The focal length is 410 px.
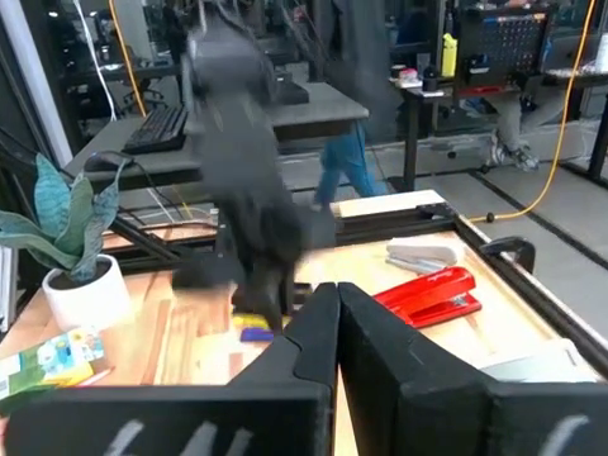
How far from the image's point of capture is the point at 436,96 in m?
2.264

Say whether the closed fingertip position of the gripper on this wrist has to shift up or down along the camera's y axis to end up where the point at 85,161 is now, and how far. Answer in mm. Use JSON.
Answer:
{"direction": "up", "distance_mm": 184}

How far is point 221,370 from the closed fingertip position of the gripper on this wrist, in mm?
417

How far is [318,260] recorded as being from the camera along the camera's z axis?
0.683 meters

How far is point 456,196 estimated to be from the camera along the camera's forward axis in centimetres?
284.5

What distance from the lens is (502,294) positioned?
1.872 feet

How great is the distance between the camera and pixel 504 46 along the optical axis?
212.1 centimetres

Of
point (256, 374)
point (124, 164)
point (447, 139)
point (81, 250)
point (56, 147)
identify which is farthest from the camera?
point (447, 139)

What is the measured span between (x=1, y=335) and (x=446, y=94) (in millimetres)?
2278

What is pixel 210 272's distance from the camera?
1.178 ft

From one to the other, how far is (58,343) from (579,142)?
4088mm

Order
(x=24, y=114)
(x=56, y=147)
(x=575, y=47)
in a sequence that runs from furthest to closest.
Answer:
(x=56, y=147) > (x=24, y=114) > (x=575, y=47)

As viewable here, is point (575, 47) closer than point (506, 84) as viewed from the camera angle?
No

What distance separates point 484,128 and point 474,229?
10.839 feet

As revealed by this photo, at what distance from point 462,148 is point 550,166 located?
2.331ft

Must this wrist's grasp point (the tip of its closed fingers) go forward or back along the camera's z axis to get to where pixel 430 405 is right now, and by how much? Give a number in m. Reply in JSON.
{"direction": "back", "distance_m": 0.061}

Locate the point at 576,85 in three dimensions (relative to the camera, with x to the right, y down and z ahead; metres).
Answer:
(1.547, -0.808, 2.308)

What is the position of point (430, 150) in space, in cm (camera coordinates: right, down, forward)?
(112.6, -69.6, 366.1)

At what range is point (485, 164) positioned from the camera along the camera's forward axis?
10.685 feet

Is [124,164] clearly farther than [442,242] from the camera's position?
Yes

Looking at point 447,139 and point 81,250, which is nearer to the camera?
point 81,250

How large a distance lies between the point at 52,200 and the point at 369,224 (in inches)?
19.87

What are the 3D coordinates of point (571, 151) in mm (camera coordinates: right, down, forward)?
(2261, -647, 3440)

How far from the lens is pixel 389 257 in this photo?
0.662m

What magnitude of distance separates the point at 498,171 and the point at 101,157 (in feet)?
9.898

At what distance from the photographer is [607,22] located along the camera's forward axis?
263.9 cm

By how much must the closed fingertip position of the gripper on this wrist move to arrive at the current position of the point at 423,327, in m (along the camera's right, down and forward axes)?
(0.143, 0.108, 0.413)
